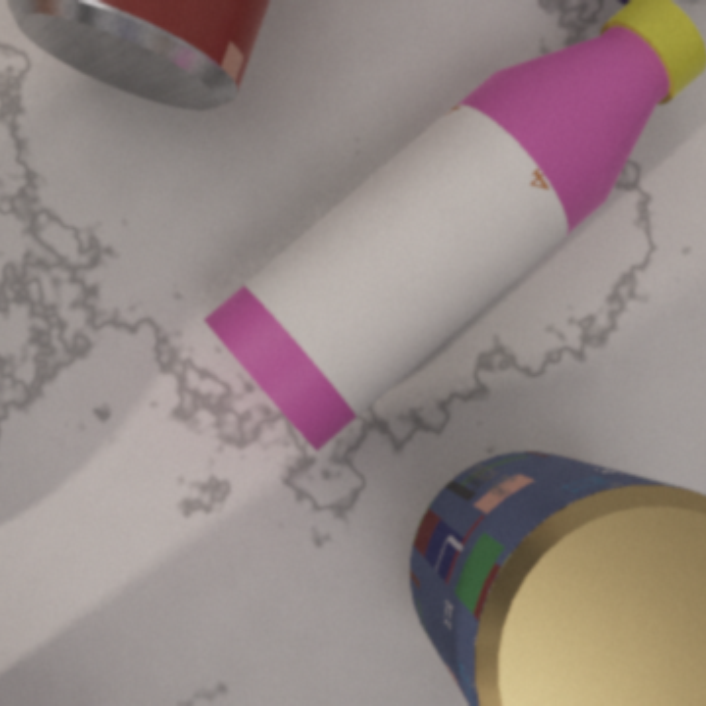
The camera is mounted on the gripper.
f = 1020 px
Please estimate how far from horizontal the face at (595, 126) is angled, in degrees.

25

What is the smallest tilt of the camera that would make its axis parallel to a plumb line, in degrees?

5

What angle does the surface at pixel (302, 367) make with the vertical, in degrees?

81

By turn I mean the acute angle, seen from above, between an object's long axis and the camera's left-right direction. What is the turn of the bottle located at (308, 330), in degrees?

41

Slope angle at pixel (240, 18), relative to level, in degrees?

64

